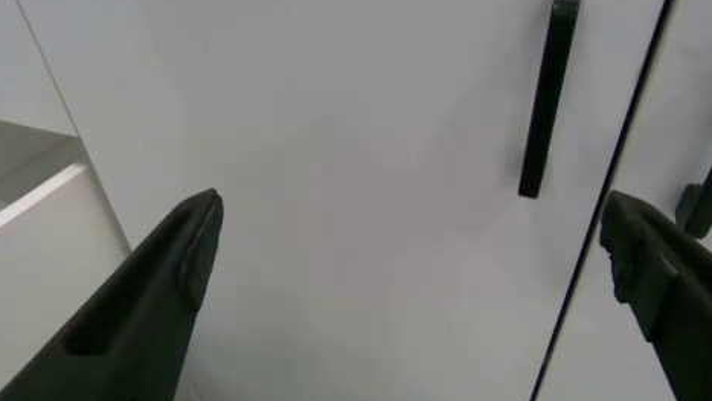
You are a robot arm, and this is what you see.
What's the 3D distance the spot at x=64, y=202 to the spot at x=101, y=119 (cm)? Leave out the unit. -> 9.9
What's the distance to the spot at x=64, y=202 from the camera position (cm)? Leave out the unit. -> 44.0
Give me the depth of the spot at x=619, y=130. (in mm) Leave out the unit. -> 242
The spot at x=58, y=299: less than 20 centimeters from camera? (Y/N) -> N.
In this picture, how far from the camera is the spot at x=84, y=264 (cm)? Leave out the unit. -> 47.2
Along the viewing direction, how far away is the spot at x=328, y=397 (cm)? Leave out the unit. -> 50.4
